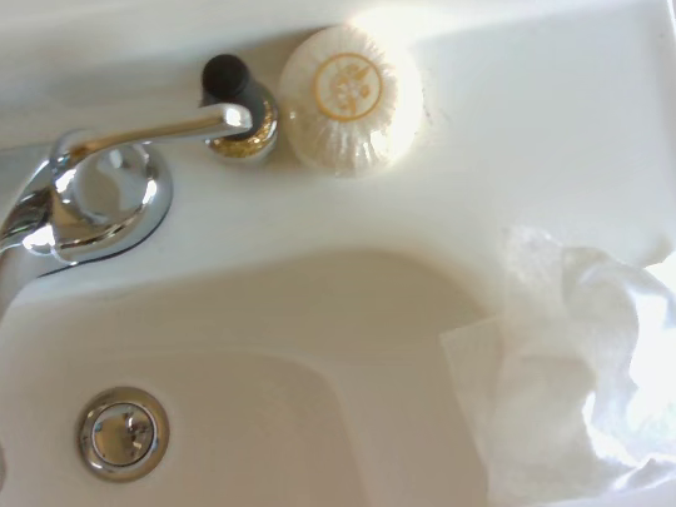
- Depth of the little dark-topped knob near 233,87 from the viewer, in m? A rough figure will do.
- roughly 0.27 meters
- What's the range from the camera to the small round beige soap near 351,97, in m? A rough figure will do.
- roughly 0.31 meters
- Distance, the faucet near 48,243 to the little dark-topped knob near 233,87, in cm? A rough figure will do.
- roughly 10 centimeters
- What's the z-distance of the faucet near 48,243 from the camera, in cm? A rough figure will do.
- roughly 30 centimeters
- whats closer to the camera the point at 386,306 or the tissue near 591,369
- the tissue near 591,369
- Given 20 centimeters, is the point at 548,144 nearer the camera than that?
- no
